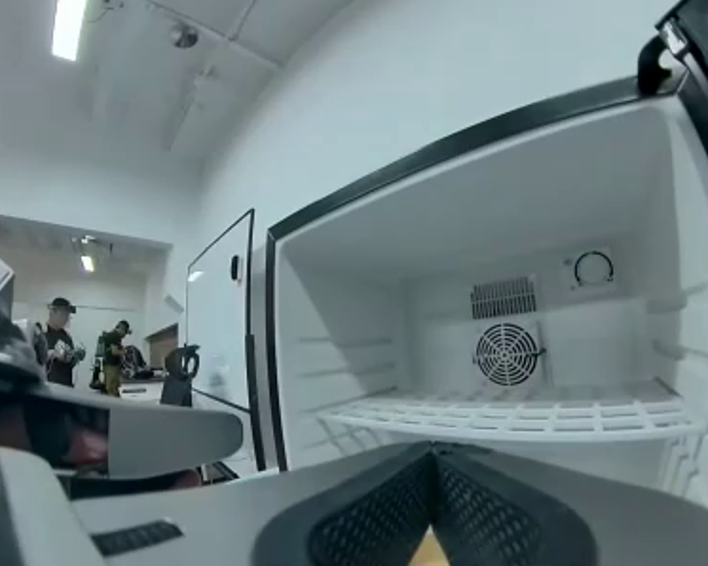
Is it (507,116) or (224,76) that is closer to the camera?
(507,116)

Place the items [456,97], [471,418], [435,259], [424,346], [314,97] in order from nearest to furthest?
[471,418] → [435,259] → [424,346] → [456,97] → [314,97]

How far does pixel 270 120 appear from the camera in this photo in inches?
72.42

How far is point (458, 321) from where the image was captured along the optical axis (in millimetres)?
381

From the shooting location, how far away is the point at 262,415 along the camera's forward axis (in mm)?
1158

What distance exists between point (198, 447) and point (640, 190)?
0.335 meters

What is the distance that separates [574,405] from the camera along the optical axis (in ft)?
0.623

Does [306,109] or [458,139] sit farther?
[306,109]

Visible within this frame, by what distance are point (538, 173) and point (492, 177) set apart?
0.034 meters

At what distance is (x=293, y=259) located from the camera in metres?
0.342

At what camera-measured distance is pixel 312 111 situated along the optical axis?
1432 millimetres

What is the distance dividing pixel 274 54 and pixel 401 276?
233.9cm

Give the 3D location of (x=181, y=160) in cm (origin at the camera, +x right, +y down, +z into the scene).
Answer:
(-192.4, -131.4, 295.6)

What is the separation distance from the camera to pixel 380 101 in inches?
41.05

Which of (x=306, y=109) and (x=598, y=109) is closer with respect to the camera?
(x=598, y=109)

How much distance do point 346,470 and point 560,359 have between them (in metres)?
0.315

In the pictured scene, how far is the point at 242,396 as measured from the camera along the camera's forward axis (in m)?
1.226

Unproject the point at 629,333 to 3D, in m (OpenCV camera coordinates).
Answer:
(0.300, 0.054, 0.220)

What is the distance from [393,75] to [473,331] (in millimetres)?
1116

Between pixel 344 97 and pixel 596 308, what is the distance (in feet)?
4.490

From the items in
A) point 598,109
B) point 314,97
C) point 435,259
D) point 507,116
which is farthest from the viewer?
point 314,97

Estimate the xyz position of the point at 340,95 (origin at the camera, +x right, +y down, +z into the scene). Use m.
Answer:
(-0.099, -0.882, 1.264)

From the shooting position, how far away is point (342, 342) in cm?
36.8
